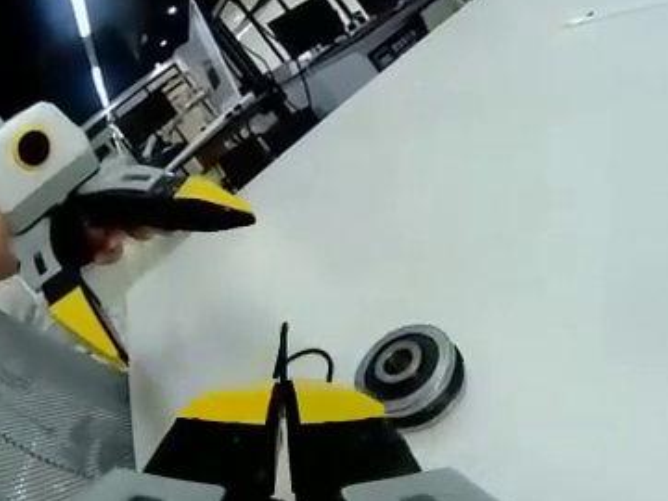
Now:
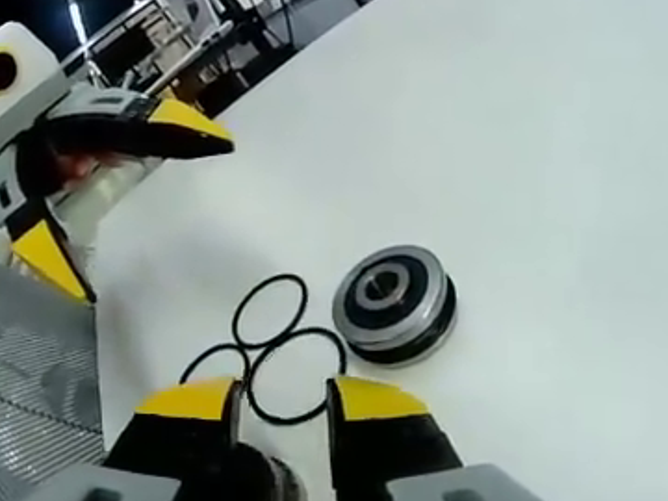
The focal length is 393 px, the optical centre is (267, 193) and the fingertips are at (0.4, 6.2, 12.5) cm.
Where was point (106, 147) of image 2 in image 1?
[136, 221]
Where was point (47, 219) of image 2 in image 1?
[81, 286]
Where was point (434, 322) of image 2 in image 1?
[444, 391]
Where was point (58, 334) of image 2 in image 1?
[90, 398]
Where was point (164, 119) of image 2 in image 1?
[189, 195]
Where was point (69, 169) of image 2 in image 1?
[101, 242]
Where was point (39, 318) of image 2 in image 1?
[72, 381]
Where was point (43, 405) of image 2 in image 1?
[75, 461]
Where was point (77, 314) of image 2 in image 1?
[110, 381]
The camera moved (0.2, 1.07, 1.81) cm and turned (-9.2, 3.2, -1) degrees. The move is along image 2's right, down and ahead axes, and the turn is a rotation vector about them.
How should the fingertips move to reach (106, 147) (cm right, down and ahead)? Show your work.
In image 1: (136, 221)
Lens distortion: too large to triangulate
Estimated depth ≈ 21.5 cm
Right of the camera ≈ -9.4 cm
Down from the camera ≈ -2.7 cm
Offset = (right, down, depth) − fingertips = (-9.4, -2.7, 21.5) − (0.4, 6.2, 12.5) = (-9.8, -8.9, 9.0) cm
Between the fingers? no
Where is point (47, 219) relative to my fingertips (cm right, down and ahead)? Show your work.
In image 1: (81, 286)
Lens distortion: too large to triangulate
Estimated depth ≈ 16.0 cm
Right of the camera ≈ -10.1 cm
Down from the camera ≈ 1.2 cm
Offset = (right, down, depth) − fingertips = (-10.1, 1.2, 16.0) − (0.4, 6.2, 12.5) = (-10.5, -5.0, 3.5) cm
Between the fingers? no
